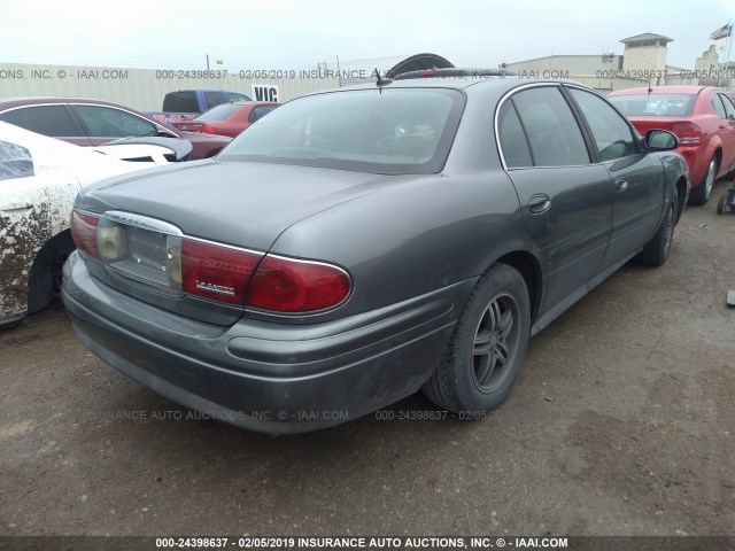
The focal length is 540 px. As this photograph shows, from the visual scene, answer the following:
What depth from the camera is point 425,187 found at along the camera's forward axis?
6.71 ft

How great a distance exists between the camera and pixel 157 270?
6.44 ft

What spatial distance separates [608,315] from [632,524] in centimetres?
202

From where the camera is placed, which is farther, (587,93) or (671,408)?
(587,93)

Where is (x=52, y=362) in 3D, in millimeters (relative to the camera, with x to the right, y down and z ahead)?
(-1793, 493, 3094)

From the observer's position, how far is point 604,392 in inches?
108

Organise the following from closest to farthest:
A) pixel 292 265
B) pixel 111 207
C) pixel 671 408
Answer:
pixel 292 265, pixel 111 207, pixel 671 408

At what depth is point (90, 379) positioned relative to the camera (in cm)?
290

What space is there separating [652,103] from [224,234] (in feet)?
22.2

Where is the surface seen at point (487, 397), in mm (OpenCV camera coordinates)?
(548, 559, 2484)

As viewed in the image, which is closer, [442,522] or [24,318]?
[442,522]

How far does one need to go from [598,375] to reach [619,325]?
784 millimetres

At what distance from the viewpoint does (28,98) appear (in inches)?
224

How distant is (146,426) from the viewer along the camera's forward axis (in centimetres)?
249

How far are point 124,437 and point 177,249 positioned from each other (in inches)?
42.3

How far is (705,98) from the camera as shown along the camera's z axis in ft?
22.2

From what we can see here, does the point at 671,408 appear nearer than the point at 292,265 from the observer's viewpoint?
No

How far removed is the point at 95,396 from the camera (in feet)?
9.00

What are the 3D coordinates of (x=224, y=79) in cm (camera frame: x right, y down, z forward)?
(-548, -751, 2086)

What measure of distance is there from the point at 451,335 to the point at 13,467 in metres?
1.88

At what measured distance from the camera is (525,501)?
79.7 inches

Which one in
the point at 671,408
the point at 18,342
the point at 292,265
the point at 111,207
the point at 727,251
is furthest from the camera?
the point at 727,251

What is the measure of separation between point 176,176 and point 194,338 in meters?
0.86
